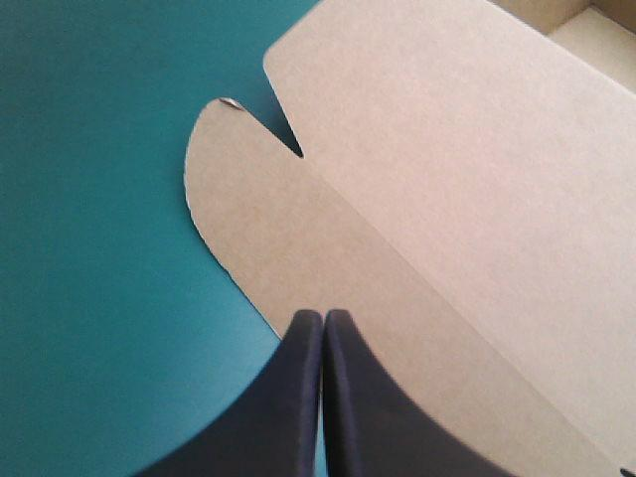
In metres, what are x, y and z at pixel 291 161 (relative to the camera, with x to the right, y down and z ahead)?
(-0.019, -0.041, 0.367)

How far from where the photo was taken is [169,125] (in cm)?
42.1

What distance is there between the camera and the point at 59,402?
31.4cm

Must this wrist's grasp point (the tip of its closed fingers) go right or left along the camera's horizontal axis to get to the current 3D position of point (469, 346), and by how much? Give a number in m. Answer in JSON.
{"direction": "right", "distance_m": 0.092}

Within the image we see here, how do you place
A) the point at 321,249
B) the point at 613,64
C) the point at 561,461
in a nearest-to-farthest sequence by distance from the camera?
the point at 561,461, the point at 321,249, the point at 613,64

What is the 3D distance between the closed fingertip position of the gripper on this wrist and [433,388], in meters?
0.206

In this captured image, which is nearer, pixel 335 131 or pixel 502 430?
pixel 502 430

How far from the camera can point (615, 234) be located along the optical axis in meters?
0.297

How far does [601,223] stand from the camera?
301 mm

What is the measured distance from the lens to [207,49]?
18.33 inches

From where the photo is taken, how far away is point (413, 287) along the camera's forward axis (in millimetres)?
322

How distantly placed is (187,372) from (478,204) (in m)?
0.221

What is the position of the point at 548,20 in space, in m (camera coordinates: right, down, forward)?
(0.223, -0.188, 0.478)

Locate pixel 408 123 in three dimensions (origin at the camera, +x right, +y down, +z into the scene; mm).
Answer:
(66, -65, 350)

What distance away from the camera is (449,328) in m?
0.309

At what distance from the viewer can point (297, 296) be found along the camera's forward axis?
0.342 metres

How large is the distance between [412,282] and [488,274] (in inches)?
1.86

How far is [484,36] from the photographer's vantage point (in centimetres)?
34.9

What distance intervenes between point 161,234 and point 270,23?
0.795 feet

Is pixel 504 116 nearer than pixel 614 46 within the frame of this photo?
Yes

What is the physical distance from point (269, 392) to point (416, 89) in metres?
0.308

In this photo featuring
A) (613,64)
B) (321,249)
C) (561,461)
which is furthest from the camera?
(613,64)

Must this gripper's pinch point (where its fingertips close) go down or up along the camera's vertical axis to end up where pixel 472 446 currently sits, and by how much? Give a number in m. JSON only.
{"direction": "down", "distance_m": 0.101}

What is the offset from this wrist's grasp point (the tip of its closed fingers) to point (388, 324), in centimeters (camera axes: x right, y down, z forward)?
(4.5, 3.9, 19.8)

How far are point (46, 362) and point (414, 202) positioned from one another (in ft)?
0.875

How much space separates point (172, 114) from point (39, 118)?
112 millimetres
